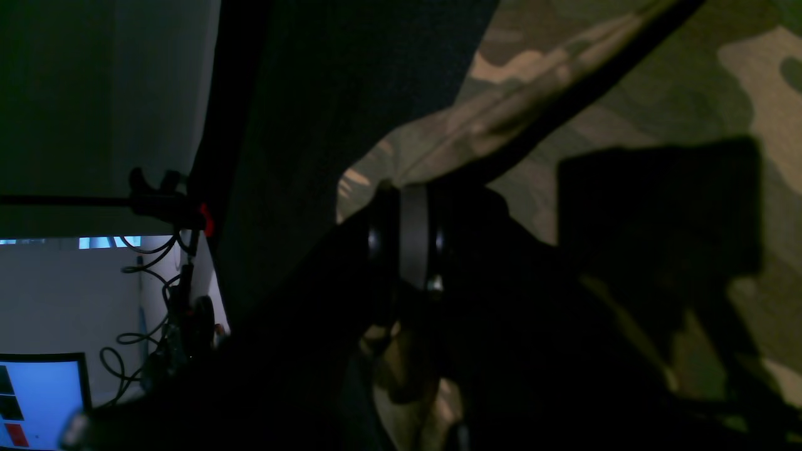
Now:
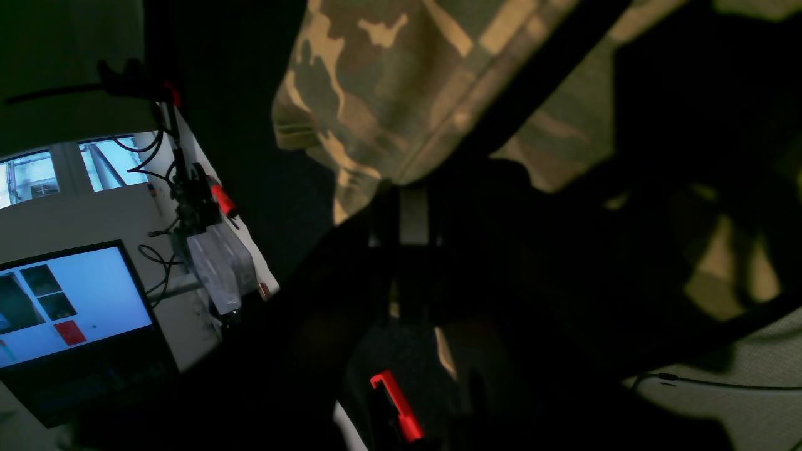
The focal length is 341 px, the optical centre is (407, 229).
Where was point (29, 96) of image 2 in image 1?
[39, 198]
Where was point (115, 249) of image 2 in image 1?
[75, 364]
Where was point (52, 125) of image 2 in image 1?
[56, 220]
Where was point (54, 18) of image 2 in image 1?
[101, 120]
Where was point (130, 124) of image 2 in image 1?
[144, 228]
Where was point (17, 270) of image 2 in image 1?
out of view
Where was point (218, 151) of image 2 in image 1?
[243, 317]
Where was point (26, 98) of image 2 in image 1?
[34, 200]
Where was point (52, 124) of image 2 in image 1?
[55, 219]
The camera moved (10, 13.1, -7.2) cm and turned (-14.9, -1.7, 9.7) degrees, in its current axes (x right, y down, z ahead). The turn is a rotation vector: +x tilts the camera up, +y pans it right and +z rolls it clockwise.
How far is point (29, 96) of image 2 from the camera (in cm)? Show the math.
In image 1: (39, 198)
Lens distortion: too large to triangulate
Depth by eye ≈ 50.3 cm
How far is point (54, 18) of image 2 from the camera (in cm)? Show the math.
In image 1: (101, 120)
Lens distortion: too large to triangulate
Depth by eye ≈ 51.9 cm
